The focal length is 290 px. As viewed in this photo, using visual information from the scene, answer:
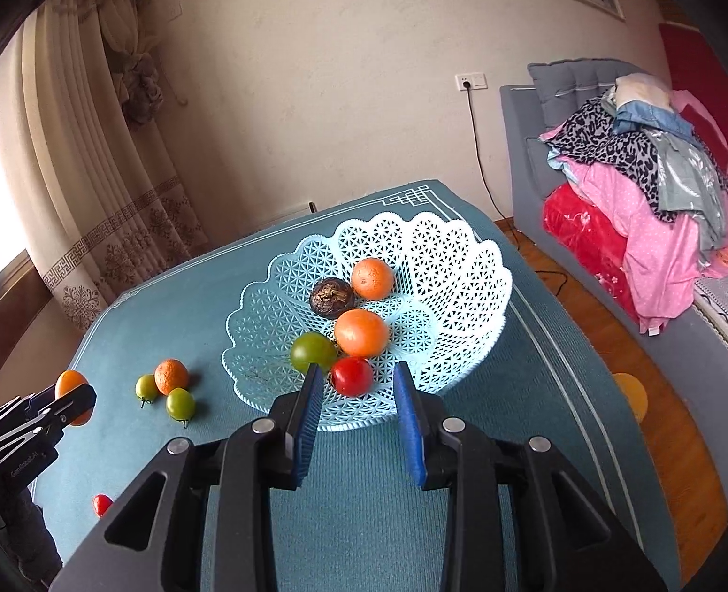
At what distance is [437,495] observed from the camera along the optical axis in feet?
0.436

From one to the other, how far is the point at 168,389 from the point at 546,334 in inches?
13.65

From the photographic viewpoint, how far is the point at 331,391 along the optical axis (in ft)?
0.657

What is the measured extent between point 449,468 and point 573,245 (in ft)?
4.570

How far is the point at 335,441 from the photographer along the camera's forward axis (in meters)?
0.179

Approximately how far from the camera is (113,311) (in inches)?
18.00

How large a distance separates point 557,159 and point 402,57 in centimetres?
87.9

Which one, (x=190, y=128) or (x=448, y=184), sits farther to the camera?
(x=448, y=184)

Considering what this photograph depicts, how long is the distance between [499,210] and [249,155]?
1.419m

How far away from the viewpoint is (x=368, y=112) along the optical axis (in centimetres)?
117.4

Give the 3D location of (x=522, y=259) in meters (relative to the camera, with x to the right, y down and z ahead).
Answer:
(0.168, -0.039, 0.271)

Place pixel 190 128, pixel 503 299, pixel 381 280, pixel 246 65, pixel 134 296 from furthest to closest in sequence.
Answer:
pixel 190 128, pixel 246 65, pixel 134 296, pixel 381 280, pixel 503 299

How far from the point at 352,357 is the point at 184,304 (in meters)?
0.327

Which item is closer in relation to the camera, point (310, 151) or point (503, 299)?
point (503, 299)

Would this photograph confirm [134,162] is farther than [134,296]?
Yes

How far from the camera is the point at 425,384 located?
0.586 ft

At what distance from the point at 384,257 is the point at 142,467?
1.077 ft

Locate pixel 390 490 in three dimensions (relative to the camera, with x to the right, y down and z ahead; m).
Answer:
(0.016, 0.115, 0.143)

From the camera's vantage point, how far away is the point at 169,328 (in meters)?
0.344

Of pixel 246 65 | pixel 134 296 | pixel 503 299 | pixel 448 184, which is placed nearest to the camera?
pixel 503 299

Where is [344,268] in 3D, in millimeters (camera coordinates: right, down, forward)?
(-20, -28, 295)

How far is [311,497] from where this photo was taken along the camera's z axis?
0.490ft

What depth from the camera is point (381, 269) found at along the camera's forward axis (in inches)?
9.96
